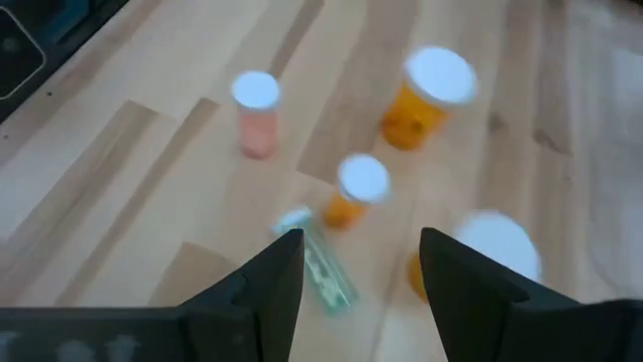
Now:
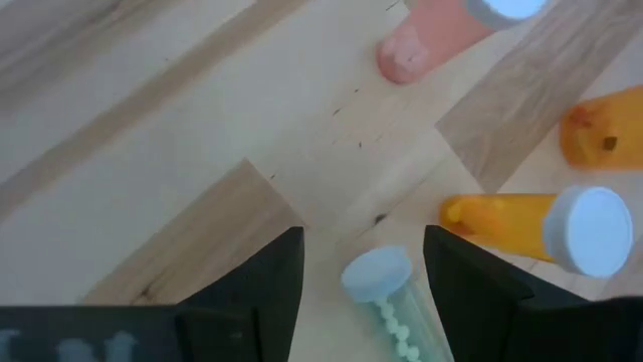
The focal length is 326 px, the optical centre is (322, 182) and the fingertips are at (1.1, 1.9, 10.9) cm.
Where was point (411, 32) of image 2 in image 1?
[251, 130]
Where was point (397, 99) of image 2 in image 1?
[266, 165]
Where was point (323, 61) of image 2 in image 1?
[211, 166]
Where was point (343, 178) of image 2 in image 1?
[251, 224]
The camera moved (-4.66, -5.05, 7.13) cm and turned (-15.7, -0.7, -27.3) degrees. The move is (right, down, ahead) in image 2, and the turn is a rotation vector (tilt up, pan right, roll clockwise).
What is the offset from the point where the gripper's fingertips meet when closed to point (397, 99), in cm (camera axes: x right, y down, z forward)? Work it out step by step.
Same point in image 1: (266, 165)
Lens distortion: small
With the camera's turn undone = (266, 165) rotated by (15.7, 0.7, 27.3) degrees = (303, 50)
Disparity in x = 303 - 397 = -94 px
Pixels from centre = 303 - 322 = -19 px
Depth = (focal length * move right - pixels from centre * move ahead) / disparity = (326 * (-4.66) - (-19) * 7.13) / (-94) = (-1519.16 - (-135.47)) / (-94) = -1383.69 / (-94) = 14.7 cm
Right of the camera = (x - centre x) * depth / focal length = (397 - 322) * 14.7 / 326 = 3.4 cm
Down from the camera = (y - centre y) * depth / focal length = (99 - 182) * 14.7 / 326 = -3.7 cm
From the fingertips = (right, down, depth) - fingertips = (3.4, -3.7, 14.7) - (1.1, 1.9, 10.9) = (2.3, -5.6, 3.8) cm
Between the fingers? no
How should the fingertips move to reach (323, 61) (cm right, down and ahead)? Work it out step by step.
Same point in image 1: (211, 166)
Lens distortion: small
With the camera's turn undone = (211, 166) rotated by (15.7, 0.7, 27.3) degrees = (250, 23)
Disparity in x = 250 - 323 = -73 px
Pixels from centre = 250 - 322 = -72 px
Depth = (focal length * move right - pixels from centre * move ahead) / disparity = (326 * (-4.66) - (-72) * 7.13) / (-73) = (-1519.16 - (-513.36)) / (-73) = -1005.8 / (-73) = 13.8 cm
Right of the camera = (x - centre x) * depth / focal length = (323 - 322) * 13.8 / 326 = 0.0 cm
Down from the camera = (y - centre y) * depth / focal length = (61 - 182) * 13.8 / 326 = -5.1 cm
From the fingertips = (right, down, depth) - fingertips = (0.0, -5.1, 13.8) - (1.1, 1.9, 10.9) = (-1.1, -7.0, 2.9) cm
Between the fingers? no
